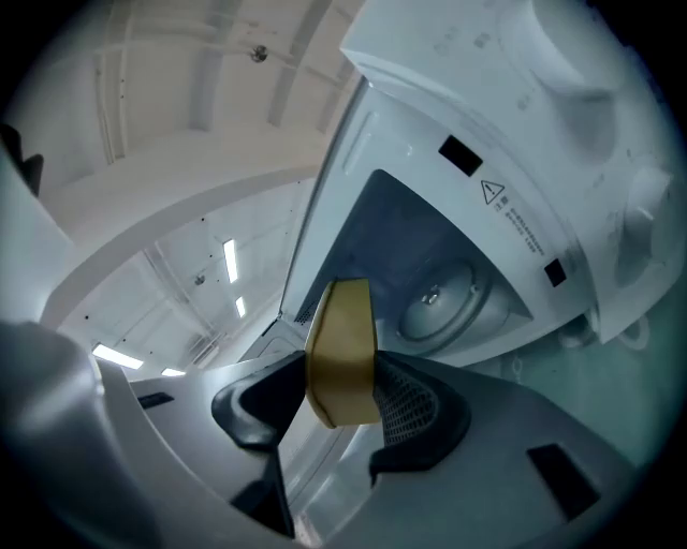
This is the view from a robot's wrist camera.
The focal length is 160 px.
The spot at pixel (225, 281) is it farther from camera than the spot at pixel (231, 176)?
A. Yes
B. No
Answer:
A.
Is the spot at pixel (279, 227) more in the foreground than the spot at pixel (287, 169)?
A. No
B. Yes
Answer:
A.
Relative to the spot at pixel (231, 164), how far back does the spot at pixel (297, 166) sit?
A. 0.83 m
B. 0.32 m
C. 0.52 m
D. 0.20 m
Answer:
C.
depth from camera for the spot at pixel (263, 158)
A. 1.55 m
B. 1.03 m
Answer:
A.
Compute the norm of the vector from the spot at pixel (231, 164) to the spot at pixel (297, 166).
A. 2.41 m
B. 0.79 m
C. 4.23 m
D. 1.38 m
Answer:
B.
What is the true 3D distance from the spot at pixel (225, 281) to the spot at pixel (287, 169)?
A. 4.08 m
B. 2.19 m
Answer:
A.
